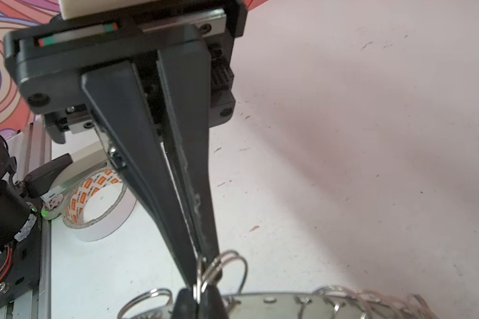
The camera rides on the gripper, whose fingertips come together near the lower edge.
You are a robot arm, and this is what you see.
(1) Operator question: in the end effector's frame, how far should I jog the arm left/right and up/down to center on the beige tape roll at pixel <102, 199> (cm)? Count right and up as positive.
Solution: -12.0, -17.1
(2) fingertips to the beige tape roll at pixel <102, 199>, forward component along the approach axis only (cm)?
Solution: 25.4
